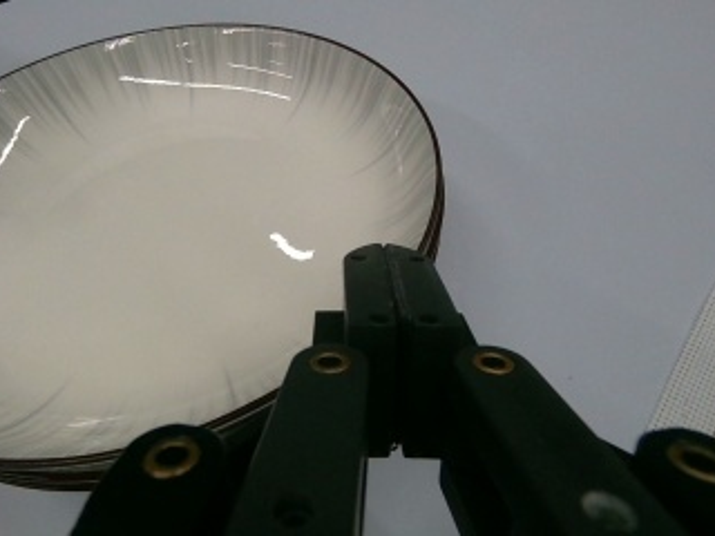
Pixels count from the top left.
How far back from the lens is the plates at pixel column 146, row 224?
a. 7.1cm
b. 18.7cm
c. 11.5cm
d. 30.3cm
b. 18.7cm

From the camera, how far is the point at column 418, row 208?
a. 31.1cm
b. 44.4cm
c. 21.8cm
d. 15.2cm
d. 15.2cm

Tell me how far it is between the plates at pixel column 146, row 224 and the point at column 423, row 391.
a. 32.5cm
b. 71.3cm
c. 14.8cm
d. 6.7cm
c. 14.8cm

I want to know how far the point at column 423, row 391 is from the camera.
a. 29.0cm
b. 15.0cm
c. 7.7cm
d. 4.0cm
c. 7.7cm

